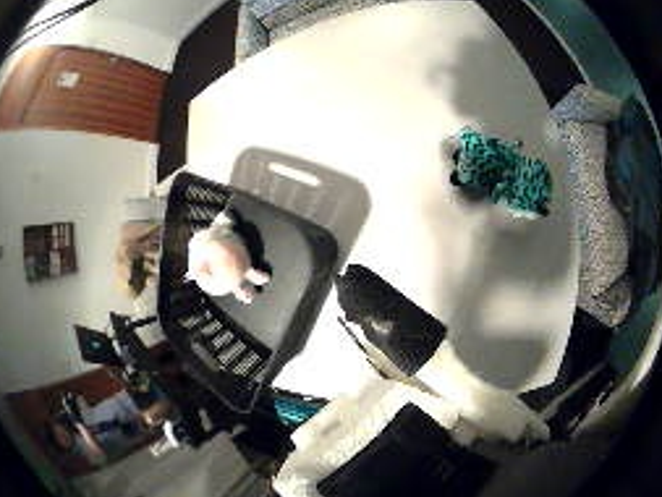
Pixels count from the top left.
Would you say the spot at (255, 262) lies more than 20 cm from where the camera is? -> Yes.
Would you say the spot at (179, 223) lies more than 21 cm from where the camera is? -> Yes.
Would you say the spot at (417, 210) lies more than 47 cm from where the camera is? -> No.
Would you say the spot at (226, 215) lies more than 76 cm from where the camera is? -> No.
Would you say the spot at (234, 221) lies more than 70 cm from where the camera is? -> No.
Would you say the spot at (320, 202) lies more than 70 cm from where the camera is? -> No.
